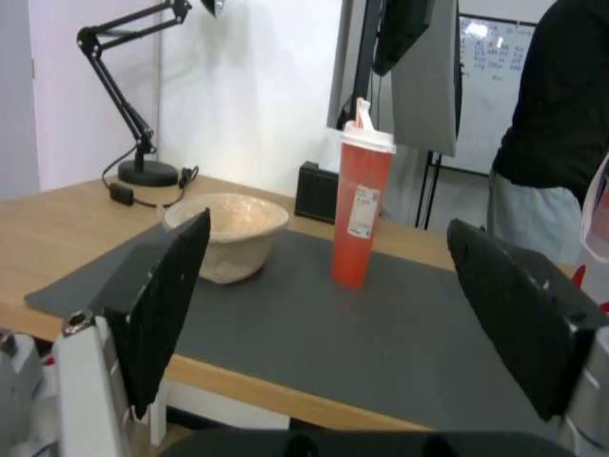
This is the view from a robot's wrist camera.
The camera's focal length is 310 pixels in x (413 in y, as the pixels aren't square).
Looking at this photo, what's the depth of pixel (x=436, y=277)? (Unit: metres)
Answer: Close to 0.60 metres.
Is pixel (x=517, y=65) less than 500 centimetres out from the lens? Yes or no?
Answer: Yes.
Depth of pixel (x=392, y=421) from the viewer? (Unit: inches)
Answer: Looks like 11 inches.
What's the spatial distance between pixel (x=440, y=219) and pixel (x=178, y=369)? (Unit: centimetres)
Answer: Somewhere around 305 centimetres.
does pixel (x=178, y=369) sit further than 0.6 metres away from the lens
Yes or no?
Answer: No.
